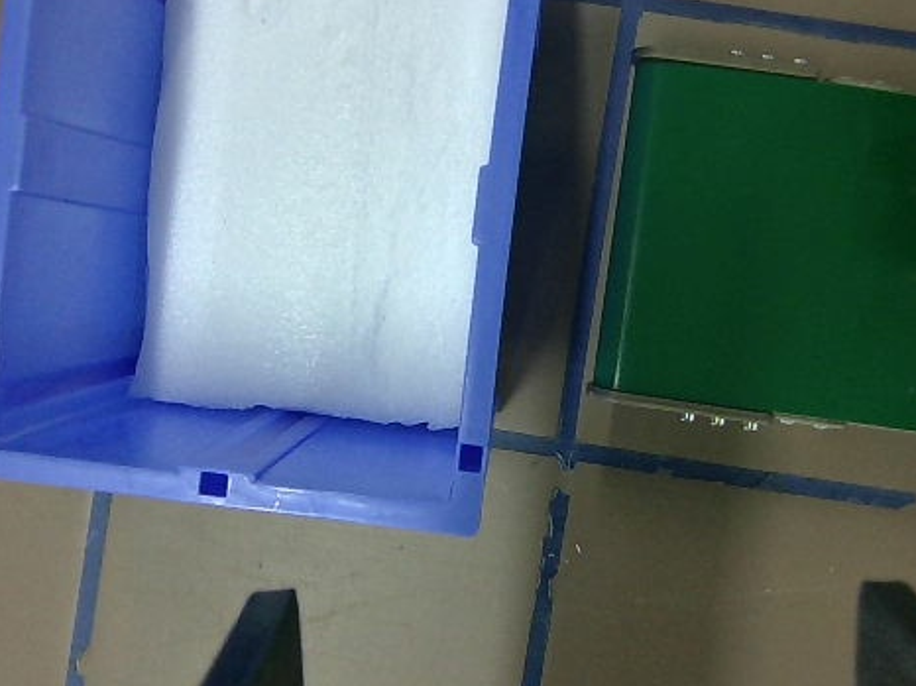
With 0.14 meters more along my pointing direction, would I still be short of the blue bin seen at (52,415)? Answer yes or no. -> yes
which way to nudge the arm for the blue bin, left or right -> left
